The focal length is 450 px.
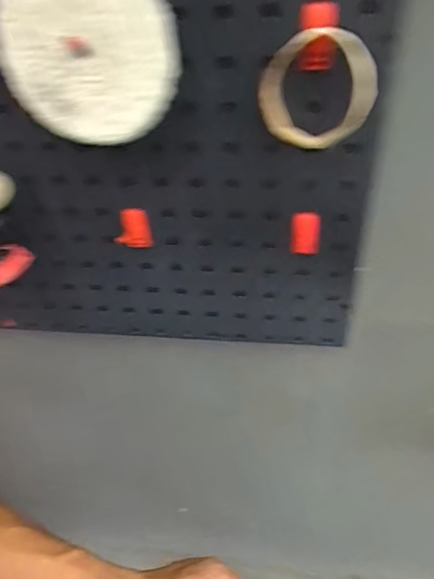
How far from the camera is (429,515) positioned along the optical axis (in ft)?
3.195

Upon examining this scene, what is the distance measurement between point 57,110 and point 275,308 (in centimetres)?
33.4

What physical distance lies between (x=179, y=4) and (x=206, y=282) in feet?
1.007

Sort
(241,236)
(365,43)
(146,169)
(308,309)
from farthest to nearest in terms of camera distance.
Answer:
1. (308,309)
2. (241,236)
3. (146,169)
4. (365,43)

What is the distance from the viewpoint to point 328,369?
67.0 centimetres

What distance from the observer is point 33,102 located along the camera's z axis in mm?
425

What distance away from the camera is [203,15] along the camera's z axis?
37.5 centimetres

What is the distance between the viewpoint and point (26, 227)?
54.7 centimetres

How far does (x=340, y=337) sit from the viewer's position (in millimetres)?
596

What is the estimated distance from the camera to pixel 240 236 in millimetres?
525

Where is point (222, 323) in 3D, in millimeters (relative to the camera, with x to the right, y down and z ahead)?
(8, 46, 617)

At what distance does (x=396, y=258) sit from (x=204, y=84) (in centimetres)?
28.7

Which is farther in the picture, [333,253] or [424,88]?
[333,253]

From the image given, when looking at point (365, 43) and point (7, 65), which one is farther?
point (7, 65)

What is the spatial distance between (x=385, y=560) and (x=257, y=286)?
0.898m

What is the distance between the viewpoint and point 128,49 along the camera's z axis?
0.381 meters

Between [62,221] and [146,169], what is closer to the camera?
[146,169]

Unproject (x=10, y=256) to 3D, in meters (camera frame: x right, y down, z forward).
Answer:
(-0.230, -0.037, 0.518)

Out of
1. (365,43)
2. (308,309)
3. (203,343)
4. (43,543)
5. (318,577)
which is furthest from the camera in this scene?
(318,577)

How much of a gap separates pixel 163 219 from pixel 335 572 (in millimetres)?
1038

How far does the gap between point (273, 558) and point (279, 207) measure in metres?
0.981

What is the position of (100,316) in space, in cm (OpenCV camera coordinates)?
(-16.3, 3.8, 64.2)

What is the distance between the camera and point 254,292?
576mm
